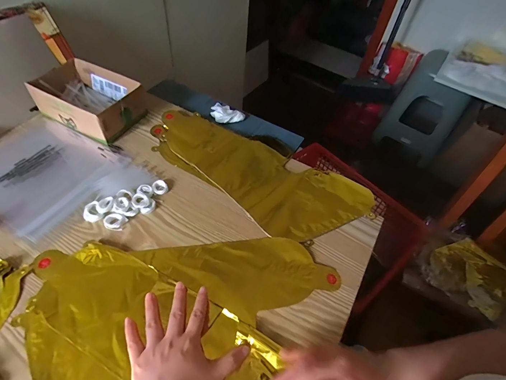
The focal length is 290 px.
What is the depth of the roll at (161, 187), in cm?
50.1
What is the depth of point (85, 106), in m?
0.555
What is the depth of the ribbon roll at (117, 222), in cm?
45.2
